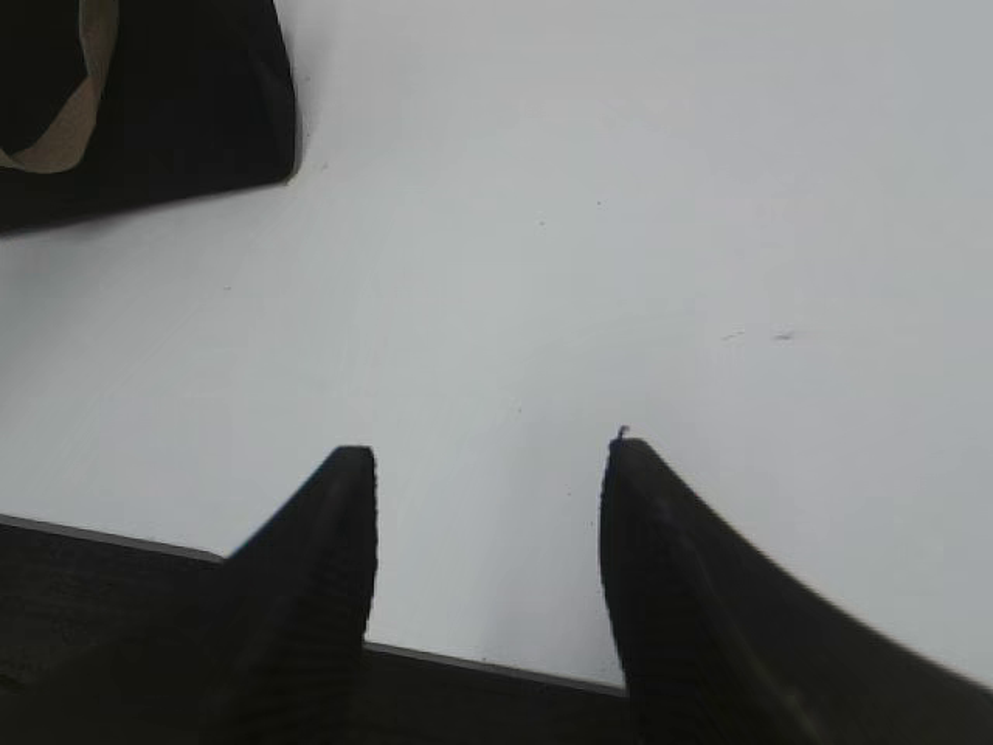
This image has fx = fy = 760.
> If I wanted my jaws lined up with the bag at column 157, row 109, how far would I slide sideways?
16.6 centimetres to the left.
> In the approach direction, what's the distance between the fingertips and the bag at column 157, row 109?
Approx. 31.4 centimetres.
